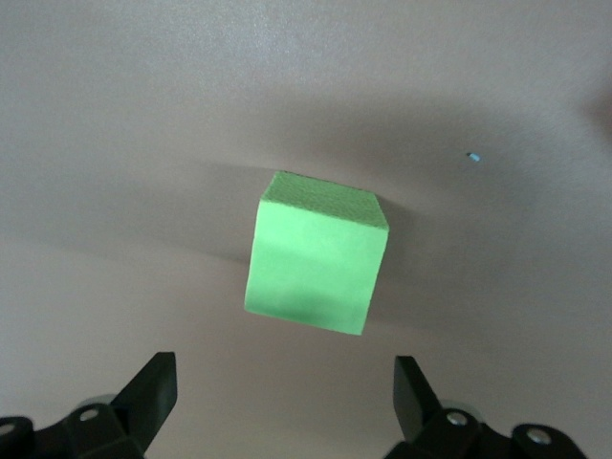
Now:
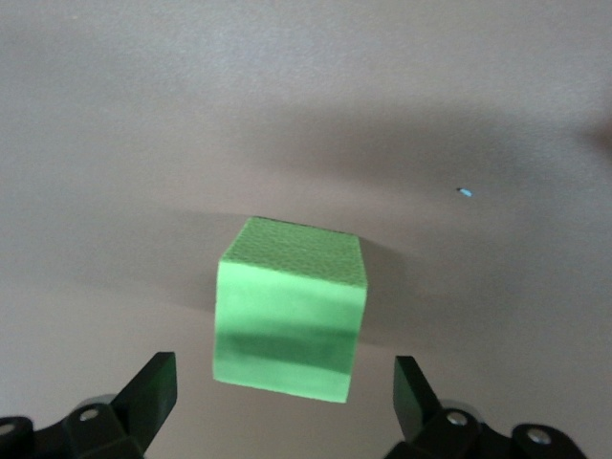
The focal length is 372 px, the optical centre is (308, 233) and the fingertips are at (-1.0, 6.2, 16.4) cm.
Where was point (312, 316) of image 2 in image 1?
[338, 254]
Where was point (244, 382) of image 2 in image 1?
[272, 314]
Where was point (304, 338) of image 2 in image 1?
[329, 273]
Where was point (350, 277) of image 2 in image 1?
[374, 221]
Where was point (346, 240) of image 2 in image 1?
[365, 195]
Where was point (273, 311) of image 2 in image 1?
[304, 247]
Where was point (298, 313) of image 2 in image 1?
[326, 250]
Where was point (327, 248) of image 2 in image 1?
[350, 199]
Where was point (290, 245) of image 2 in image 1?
[317, 194]
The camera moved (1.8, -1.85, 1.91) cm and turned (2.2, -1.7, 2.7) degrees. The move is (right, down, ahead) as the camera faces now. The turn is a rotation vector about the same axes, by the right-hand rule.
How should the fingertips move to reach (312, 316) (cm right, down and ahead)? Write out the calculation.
Match in image 1: (338, 254)
Lens distortion: small
Corrected for the turn = (338, 254) rotated by (-2.2, 1.7, -2.7) degrees = (351, 267)
Shift in y = 267 - 316 = -49 px
Pixels from centre = 267 - 233 = 34 px
Depth = (focal length * move down - pixels from centre * move ahead) / shift = (372 * (-1.85) - 34 * 1.91) / (-49) = (-688.2 - 64.94) / (-49) = -753.14 / (-49) = 15.4 cm
Right of the camera = (x - centre x) * depth / focal length = (312 - 308) * 15.4 / 372 = 0.2 cm
Down from the camera = (y - centre y) * depth / focal length = (316 - 233) * 15.4 / 372 = 3.4 cm
Offset = (right, down, depth) - fingertips = (0.2, 3.4, 15.4) - (-1.0, 6.2, 16.4) = (1.2, -2.8, -1.0) cm
If I closed now, would that point be between the fingertips? no
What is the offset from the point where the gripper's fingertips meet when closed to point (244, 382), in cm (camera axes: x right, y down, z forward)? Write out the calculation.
Match in image 1: (272, 314)
Lens distortion: small
Corrected for the turn = (272, 314) rotated by (-2.2, 1.7, -2.7) degrees = (287, 330)
Shift in y = 330 - 382 = -52 px
Pixels from centre = 330 - 233 = 97 px
Depth = (focal length * move down - pixels from centre * move ahead) / shift = (372 * (-1.85) - 97 * 1.91) / (-52) = (-688.2 - 185.27) / (-52) = -873.47 / (-52) = 16.8 cm
Right of the camera = (x - centre x) * depth / focal length = (244 - 308) * 16.8 / 372 = -2.9 cm
Down from the camera = (y - centre y) * depth / focal length = (382 - 233) * 16.8 / 372 = 6.7 cm
Offset = (right, down, depth) - fingertips = (-2.9, 6.7, 16.8) - (-1.0, 6.2, 16.4) = (-1.9, 0.5, 0.4) cm
If I closed now, would that point be between the fingertips? yes
